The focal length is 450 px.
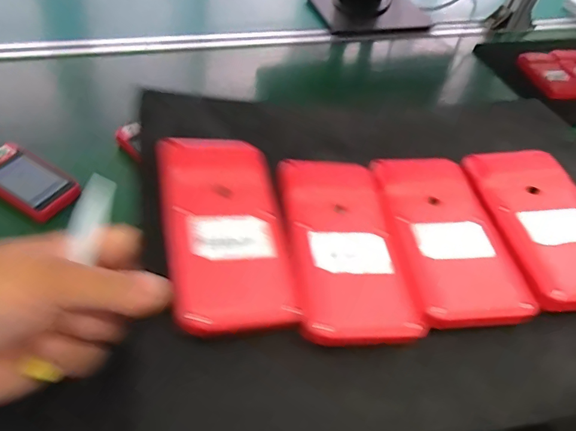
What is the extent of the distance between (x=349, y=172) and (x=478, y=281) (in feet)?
0.334

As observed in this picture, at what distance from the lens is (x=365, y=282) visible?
255mm

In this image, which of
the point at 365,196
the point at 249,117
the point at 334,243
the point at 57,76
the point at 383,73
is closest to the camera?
the point at 334,243

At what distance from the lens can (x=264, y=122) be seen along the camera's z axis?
342 mm

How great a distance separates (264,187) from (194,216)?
0.168ft

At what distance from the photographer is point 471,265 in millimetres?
268

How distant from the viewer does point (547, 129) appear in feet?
1.277

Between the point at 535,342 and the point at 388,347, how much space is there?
0.263 feet

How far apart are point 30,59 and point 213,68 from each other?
1.059ft

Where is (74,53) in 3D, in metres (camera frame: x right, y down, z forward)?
(-0.361, -0.275, 0.733)

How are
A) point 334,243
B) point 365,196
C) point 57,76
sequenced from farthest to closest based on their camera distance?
point 57,76 > point 365,196 > point 334,243

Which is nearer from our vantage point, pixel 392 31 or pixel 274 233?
pixel 274 233

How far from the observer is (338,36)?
93.5cm

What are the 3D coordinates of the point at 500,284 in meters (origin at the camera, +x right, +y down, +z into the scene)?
(0.118, 0.039, 0.262)

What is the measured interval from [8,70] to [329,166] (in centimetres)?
62.3

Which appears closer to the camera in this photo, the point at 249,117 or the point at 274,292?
the point at 274,292

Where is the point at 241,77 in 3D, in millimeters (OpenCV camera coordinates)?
(-92, -274, 885)

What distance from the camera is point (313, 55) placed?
2.879 ft

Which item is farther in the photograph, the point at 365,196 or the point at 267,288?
the point at 365,196

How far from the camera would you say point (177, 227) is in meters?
0.237

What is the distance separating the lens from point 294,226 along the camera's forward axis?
0.266 meters

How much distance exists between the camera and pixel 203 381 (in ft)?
0.756
